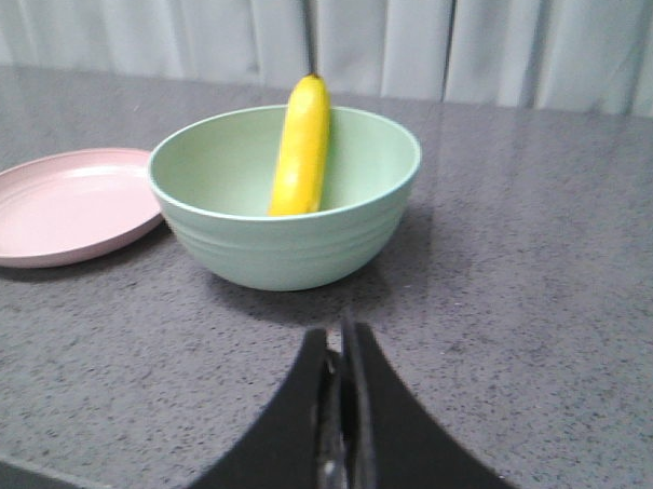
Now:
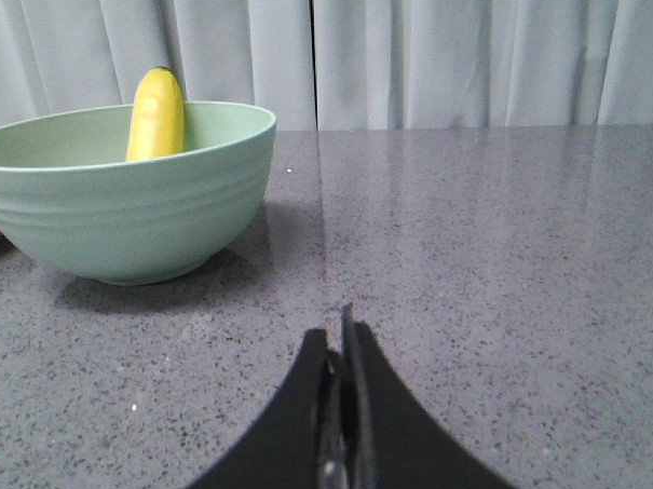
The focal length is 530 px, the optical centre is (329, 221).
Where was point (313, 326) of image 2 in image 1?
[435, 367]
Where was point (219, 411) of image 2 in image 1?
hidden
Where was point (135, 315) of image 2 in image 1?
[282, 325]
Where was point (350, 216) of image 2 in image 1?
[473, 230]
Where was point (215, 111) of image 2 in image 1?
[355, 119]
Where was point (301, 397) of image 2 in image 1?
on the gripper
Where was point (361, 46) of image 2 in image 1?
[502, 18]
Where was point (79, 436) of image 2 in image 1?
hidden
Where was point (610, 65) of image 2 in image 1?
out of view
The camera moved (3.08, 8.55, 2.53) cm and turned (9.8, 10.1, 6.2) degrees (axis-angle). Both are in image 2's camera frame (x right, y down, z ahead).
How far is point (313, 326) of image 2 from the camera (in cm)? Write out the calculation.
Same point in image 1: (435, 367)
Lens distortion: small
Corrected for the turn = (435, 367) rotated by (-9.8, -10.1, -6.2) degrees = (364, 458)
Disparity in y = 458 - 326 = 132 px
Pixels from centre = 458 - 221 = 237 px
Depth = (focal length * move down - pixels from centre * move ahead) / disparity = (530 * 8.55 - 237 * 2.53) / 132 = (4531.5 - 599.61) / 132 = 3931.89 / 132 = 29.8 cm
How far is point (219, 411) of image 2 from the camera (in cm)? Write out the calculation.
Same point in image 1: hidden, so can't triangulate
Depth: about 24.1 cm
